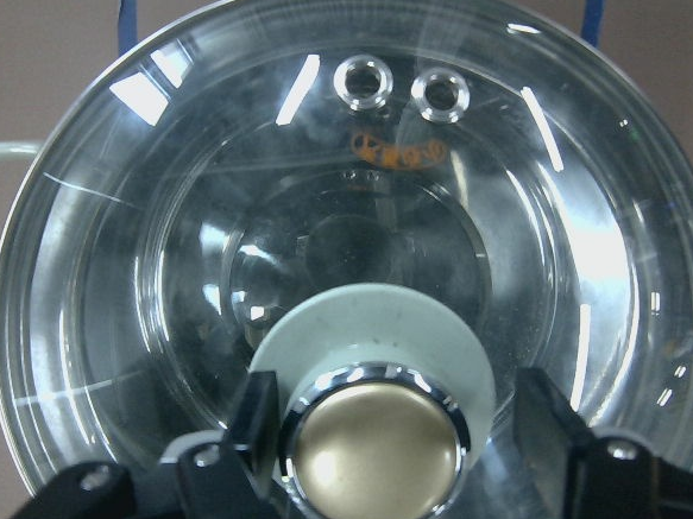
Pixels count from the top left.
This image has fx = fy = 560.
**Question:** What is the depth value of pixel <172, 137>? Roughly is fine.
**Answer:** 180 mm

**Question:** Which one is closer up, pixel <4, 308> or pixel <7, 18>?
**Answer:** pixel <4, 308>

**Question:** depth of pixel <140, 39>
Roughly is fine.
**Answer:** 287 mm

**Question:** Who's farther from the camera here, pixel <691, 40> or pixel <158, 457>?
**Answer:** pixel <691, 40>

**Question:** At what distance from the camera does pixel <506, 33> appear? Roughly is fine.
**Answer:** 167 mm

**Question:** Can you measure pixel <7, 18> to pixel <691, 40>? Roughly is fine.
**Answer:** 354 mm

